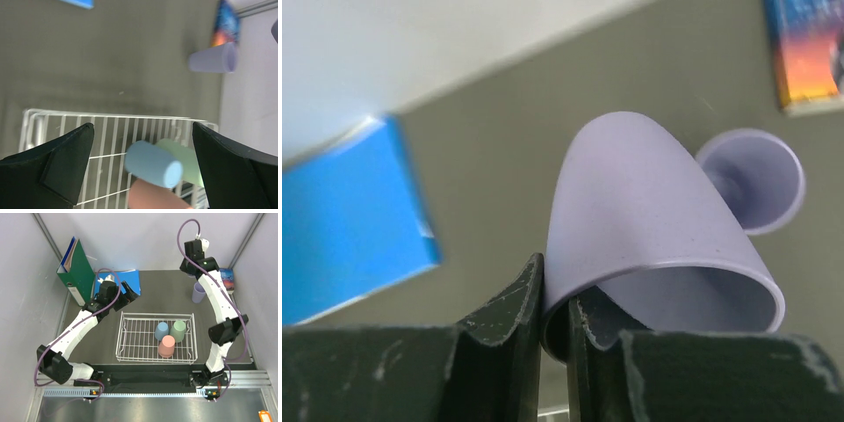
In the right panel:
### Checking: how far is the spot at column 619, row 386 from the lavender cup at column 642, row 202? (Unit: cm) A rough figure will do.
I'd say 8cm.

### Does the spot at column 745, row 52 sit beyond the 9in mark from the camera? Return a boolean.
true

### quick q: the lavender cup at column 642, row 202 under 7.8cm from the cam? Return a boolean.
false

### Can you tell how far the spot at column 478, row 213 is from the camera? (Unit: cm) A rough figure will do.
I'd estimate 50cm.

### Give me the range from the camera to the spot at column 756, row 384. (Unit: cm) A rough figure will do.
It's roughly 3cm from the lens.

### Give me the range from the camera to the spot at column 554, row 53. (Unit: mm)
485mm or so.

